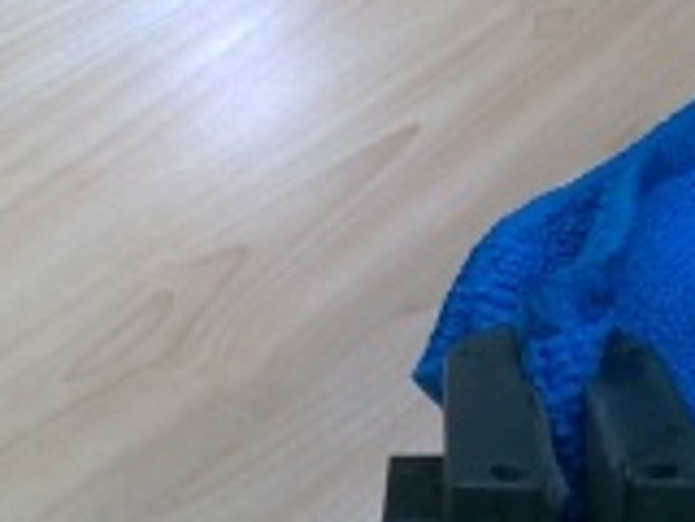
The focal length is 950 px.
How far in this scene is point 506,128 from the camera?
1.003 feet

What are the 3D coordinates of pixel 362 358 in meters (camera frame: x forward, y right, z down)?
(0.250, 0.005, 0.026)

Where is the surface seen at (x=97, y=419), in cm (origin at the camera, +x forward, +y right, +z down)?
(24.3, -6.2, 4.0)

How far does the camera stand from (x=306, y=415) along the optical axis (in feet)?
0.787

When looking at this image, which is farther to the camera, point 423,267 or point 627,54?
point 627,54

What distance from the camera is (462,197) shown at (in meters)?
0.287

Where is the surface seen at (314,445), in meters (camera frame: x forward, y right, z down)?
(0.233, -0.008, 0.046)

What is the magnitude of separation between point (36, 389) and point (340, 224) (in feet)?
0.312

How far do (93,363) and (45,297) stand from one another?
2.8 centimetres

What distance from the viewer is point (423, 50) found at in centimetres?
33.4

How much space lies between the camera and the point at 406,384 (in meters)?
0.244

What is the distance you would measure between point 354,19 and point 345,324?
0.135m

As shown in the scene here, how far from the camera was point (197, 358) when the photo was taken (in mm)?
254

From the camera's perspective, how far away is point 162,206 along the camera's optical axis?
291 mm

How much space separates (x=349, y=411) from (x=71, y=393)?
0.072 meters

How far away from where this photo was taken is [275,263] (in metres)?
0.274

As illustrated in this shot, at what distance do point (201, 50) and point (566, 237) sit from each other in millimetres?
248

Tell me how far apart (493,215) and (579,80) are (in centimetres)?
7.1

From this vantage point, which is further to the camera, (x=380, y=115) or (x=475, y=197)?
(x=380, y=115)

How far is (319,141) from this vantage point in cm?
30.6
